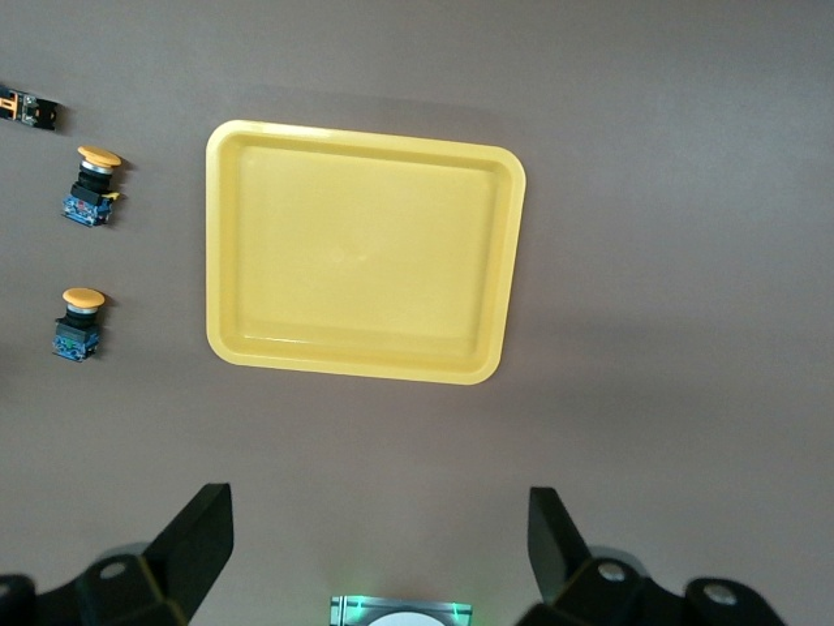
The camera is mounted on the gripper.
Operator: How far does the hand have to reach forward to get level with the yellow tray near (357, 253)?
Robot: 42.3 cm
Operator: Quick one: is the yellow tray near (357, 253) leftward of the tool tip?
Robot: Yes
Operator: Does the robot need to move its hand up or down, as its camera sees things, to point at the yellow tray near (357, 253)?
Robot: Up
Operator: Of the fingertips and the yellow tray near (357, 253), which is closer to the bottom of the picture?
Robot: The fingertips
